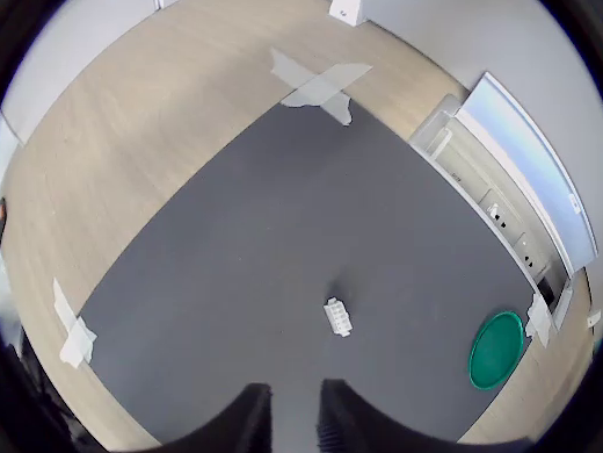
Query: what is distance between the spot at x=229, y=258 and the spot at x=121, y=94
[A] 25.0 centimetres
[B] 52.7 centimetres
Result: [A] 25.0 centimetres
Query: Checking: how far is the spot at x=351, y=347 from my camera right now?
[A] 24.4 centimetres
[B] 10.4 centimetres
[C] 15.9 centimetres
Result: [A] 24.4 centimetres
Query: Guess how far the spot at x=450, y=38 is from the lens.
[A] 26.3 centimetres
[B] 55.1 centimetres
[C] 12.6 centimetres
Result: [A] 26.3 centimetres
Query: Distance of the spot at x=121, y=94 from the lens?
[A] 7.8 centimetres
[B] 58.7 centimetres
[C] 15.3 centimetres
[D] 30.0 centimetres
Result: [D] 30.0 centimetres
Query: Report the depth value at the spot at x=331, y=237.
[A] 61.0 centimetres
[B] 40.3 centimetres
[C] 26.6 centimetres
[D] 92.5 centimetres
Result: [C] 26.6 centimetres
